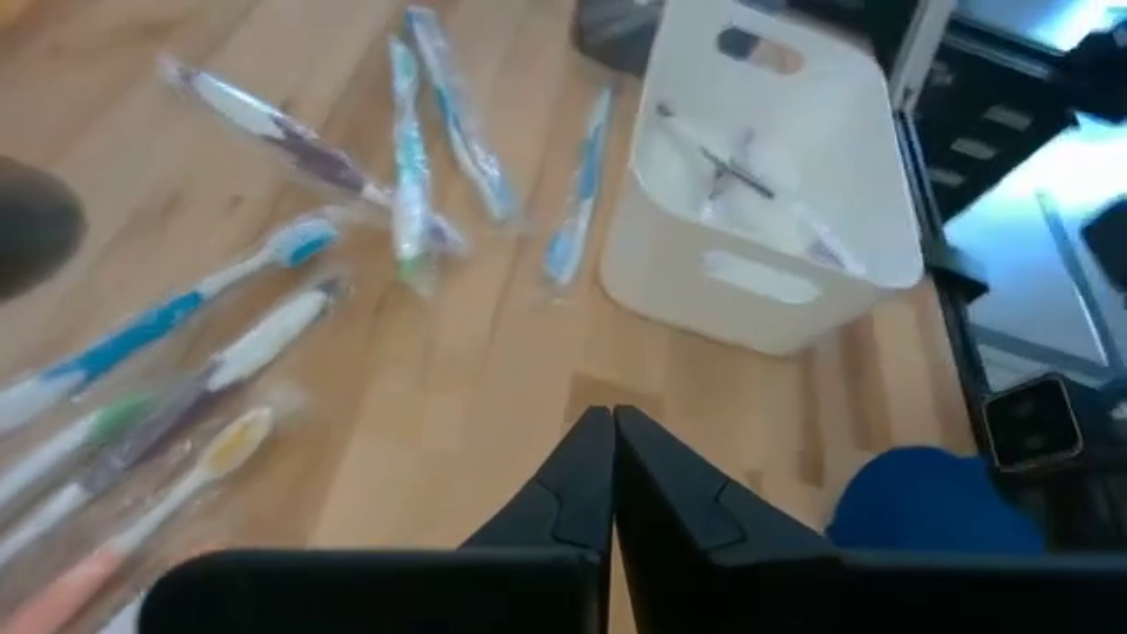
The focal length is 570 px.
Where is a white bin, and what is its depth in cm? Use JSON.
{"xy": [694, 272], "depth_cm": 26.1}
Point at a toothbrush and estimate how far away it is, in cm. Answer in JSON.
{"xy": [252, 430], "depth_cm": 22.5}
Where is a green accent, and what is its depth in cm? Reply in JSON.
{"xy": [127, 411], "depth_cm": 21.7}
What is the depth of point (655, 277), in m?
0.275
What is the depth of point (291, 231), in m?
0.266
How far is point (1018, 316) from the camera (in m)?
1.722
